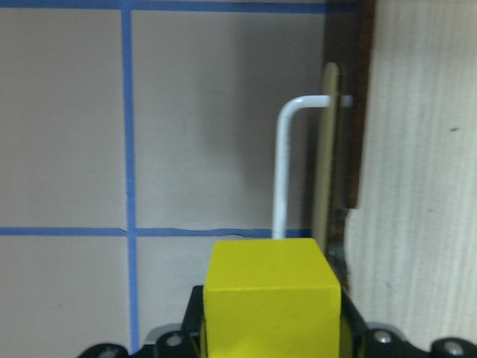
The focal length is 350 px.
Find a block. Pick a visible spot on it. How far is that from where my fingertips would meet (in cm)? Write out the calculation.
Where the fingertips would meet: pixel (267, 304), depth ≈ 16.0 cm
Block: pixel (272, 291), depth ≈ 12.5 cm
Ahead = object depth − fingertip depth = 12.5 − 16.0 = -3.5 cm
Right of the fingertips ≈ -0.1 cm
Down from the fingertips ≈ -1.7 cm
Total distance = √(ahead² + right² + down²) = √((-3.5)² + (-0.1)² + (-1.7)²) = 3.9 cm
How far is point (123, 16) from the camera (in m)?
0.35
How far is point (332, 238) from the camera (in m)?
0.22
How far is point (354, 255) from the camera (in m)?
0.27
